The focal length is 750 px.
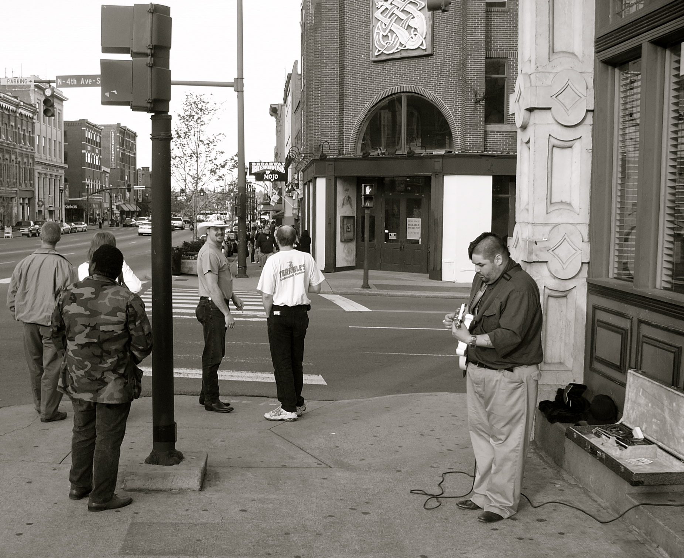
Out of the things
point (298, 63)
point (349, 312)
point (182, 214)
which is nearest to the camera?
point (349, 312)

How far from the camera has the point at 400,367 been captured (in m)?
10.5

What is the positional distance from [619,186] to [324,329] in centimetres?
819

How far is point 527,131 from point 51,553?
4823mm

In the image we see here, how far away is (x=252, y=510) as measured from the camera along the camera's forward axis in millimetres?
4895

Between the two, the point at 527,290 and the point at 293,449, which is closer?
the point at 527,290

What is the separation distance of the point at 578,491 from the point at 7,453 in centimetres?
438

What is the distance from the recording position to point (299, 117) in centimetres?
4488

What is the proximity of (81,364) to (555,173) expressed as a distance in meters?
4.05

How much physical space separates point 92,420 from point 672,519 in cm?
354

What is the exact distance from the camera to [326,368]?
10.3 m

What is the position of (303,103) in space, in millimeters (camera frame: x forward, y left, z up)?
(37781, 1931, 8788)

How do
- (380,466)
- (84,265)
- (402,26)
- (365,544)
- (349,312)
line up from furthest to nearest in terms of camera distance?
(402,26) > (349,312) > (84,265) > (380,466) > (365,544)

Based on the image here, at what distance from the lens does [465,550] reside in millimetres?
4344

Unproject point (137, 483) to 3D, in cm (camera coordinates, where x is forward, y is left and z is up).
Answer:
(516, 140, -139)

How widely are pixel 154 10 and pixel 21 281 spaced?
3.02 m

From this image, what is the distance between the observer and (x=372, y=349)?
11.8 metres

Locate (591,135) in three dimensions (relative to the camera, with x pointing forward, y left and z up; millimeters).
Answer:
(6309, -2088, 1202)

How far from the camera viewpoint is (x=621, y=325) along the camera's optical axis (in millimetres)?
5758

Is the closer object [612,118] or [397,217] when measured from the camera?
[612,118]

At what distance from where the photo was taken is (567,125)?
6254 millimetres

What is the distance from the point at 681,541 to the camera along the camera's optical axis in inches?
157

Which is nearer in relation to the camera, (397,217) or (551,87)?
(551,87)
